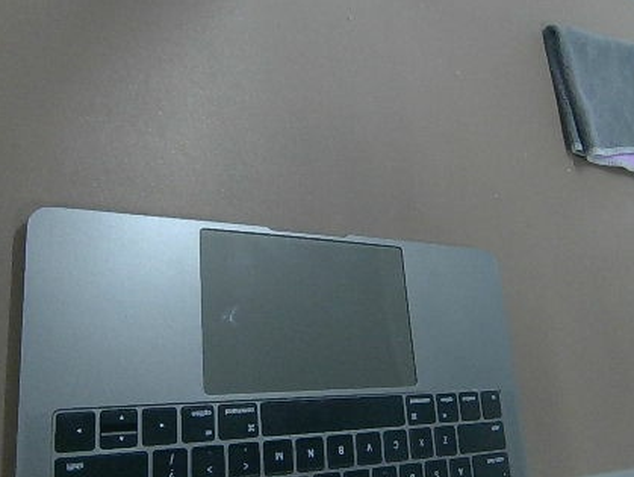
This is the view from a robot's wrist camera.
Along the camera's viewing axis, the spot at [450, 65] is 52.5 cm out.
From where the picture was taken, the spot at [156, 277] is about 34.7 cm away.
In this image, the depth of the spot at [494, 64] is roughly 55.5 cm.
The scene depth at the spot at [336, 223] is 42.8 cm.
Looking through the camera, the spot at [413, 35] is about 51.1 cm away.
Of the two, the spot at [330, 350] and the spot at [15, 297], the farther is the spot at [330, 350].
As the crow flies, the spot at [450, 65] to the spot at [15, 297] is 35.1 cm.
